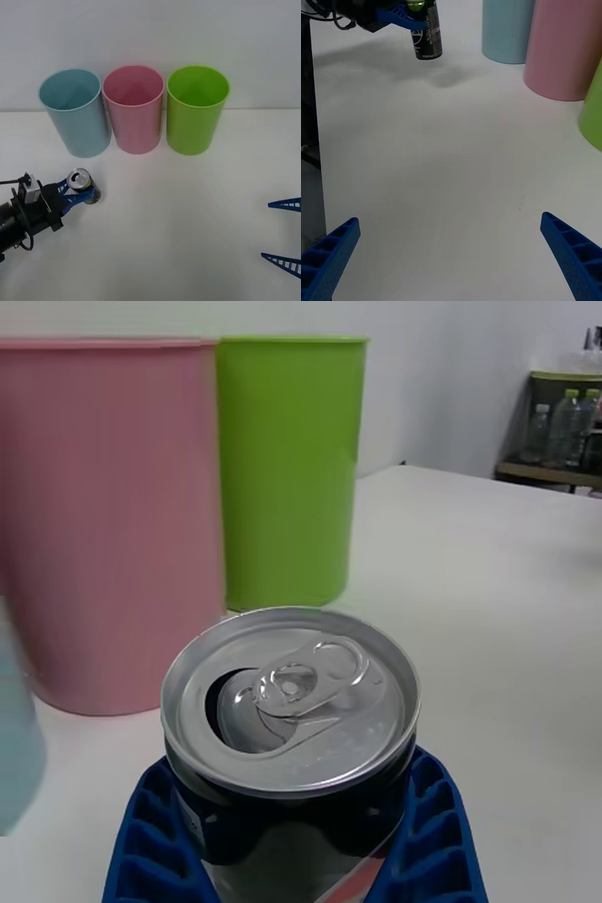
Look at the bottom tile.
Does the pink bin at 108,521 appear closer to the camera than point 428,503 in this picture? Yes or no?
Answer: Yes.
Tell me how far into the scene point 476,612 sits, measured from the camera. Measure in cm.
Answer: Maybe 45.1 cm.
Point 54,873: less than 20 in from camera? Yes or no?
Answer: Yes.
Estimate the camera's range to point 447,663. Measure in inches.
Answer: Depth: 15.0 in.
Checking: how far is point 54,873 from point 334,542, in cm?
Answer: Looks like 30.7 cm.
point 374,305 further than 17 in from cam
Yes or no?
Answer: Yes.
